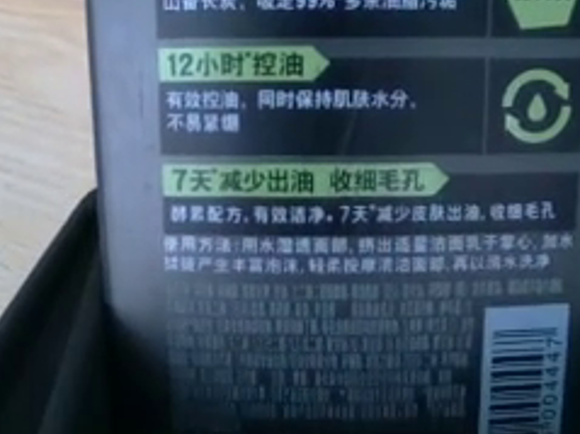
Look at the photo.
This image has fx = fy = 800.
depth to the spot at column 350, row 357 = 91mm
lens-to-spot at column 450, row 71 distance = 87mm
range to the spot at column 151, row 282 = 91mm
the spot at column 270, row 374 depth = 92mm
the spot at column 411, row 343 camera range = 91mm
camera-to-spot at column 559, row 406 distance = 94mm
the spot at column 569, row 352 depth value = 93mm
